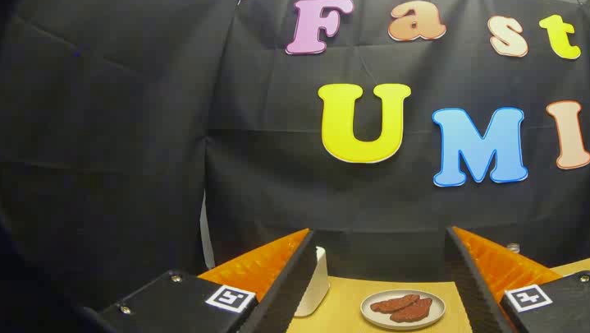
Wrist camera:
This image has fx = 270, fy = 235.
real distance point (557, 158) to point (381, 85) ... 686 mm
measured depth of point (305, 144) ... 872 mm
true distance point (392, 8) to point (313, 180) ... 817 mm
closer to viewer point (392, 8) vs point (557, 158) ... point (557, 158)
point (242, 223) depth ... 940 mm
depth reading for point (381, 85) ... 806 mm
